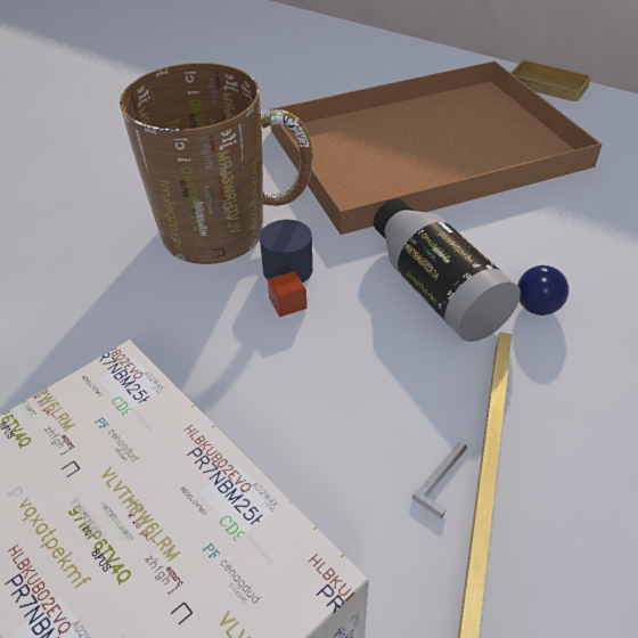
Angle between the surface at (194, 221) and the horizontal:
86 deg
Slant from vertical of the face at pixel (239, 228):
5 deg
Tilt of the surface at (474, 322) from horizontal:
90 deg
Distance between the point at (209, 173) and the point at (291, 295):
4 inches
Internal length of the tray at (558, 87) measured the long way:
3 inches
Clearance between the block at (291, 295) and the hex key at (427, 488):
6 inches
